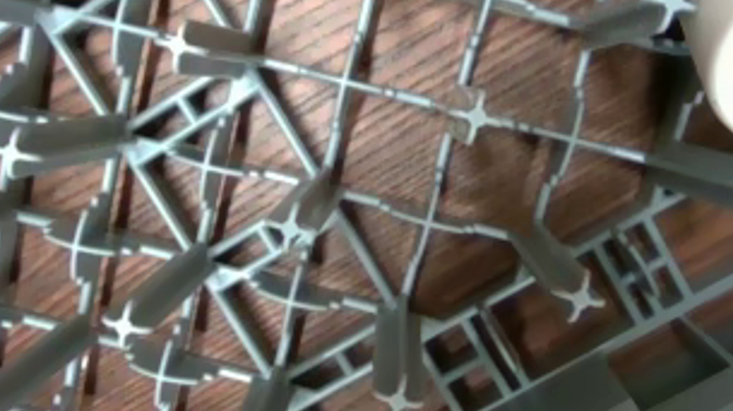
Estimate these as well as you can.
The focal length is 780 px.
<question>closest to cam between the surface at column 85, row 150 and the surface at column 409, row 18?</question>
<answer>surface at column 85, row 150</answer>
<question>Estimate the distance that separates the surface at column 147, row 46 and the surface at column 489, row 243. [centimetres]</question>
<answer>14.2</answer>
<question>What's the camera depth reading for the surface at column 147, row 46, in centimetres?</question>
<answer>27.9</answer>
<question>Between the surface at column 409, row 18 and the surface at column 291, row 340, what's the distance, in centimetres?</question>
<answer>12.4</answer>
<question>How much distance lies between the surface at column 344, row 325 and the surface at column 335, row 44, point to point, in centimetres?</question>
<answer>10.2</answer>
<question>What's the z-distance of the surface at column 335, row 44 from the camera, in centimetres?</question>
<answer>27.9</answer>
<question>Distance from camera to the surface at column 489, row 243: does it exceed 20 cm? Return a boolean.</question>
<answer>true</answer>
